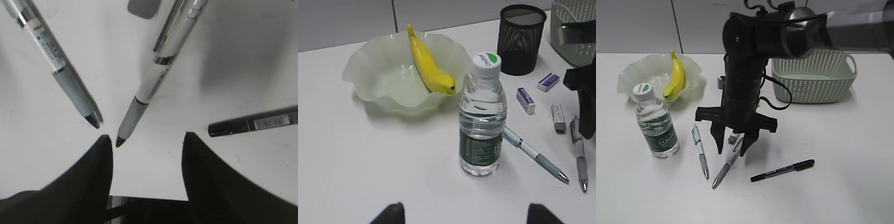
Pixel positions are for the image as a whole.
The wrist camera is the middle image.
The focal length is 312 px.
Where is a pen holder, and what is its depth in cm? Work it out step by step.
Position in the image: (521, 38)
Endpoints: (498, 38), (540, 42)
Span in pixels = √((540 − 498)² + (42 − 38)²) = 42 px
True span ≈ 7.5 cm
Depth = focal length × true span ÷ span in pixels = 312 × 7.5 ÷ 42 = 55.7 cm
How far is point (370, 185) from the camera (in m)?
0.425
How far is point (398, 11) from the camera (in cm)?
66.5
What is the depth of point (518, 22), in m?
0.582
